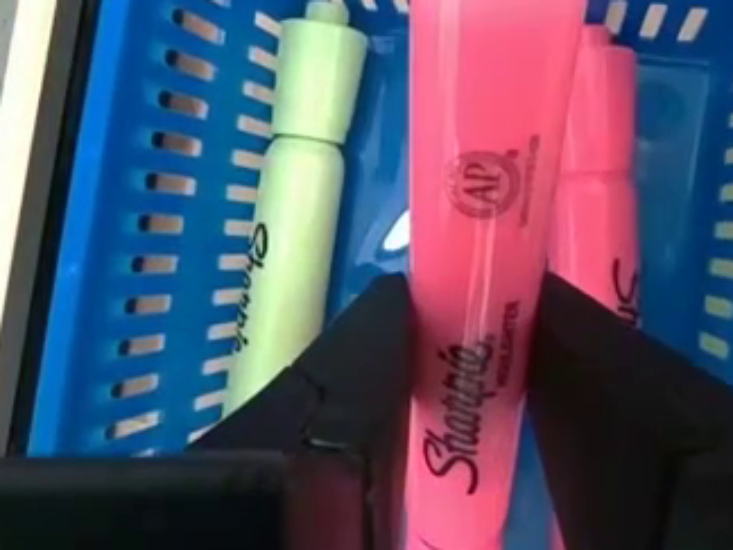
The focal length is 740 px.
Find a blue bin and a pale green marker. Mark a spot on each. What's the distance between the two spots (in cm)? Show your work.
Blue bin: at (197, 109), depth ≈ 13.1 cm
Pale green marker: at (288, 200), depth ≈ 14.5 cm
Difference in the image plane ≈ 2.2 cm
Depth difference = 14.5 − 13.1 = 1.4 cm
Total distance = √(difference in the image plane² + depth difference²) = √(2.2² + 1.4²) = 2.6 cm
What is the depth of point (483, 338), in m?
0.088
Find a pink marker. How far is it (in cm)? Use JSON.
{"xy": [485, 177], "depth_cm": 7.8}
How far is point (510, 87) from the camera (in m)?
0.073
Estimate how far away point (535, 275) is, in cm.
8.8
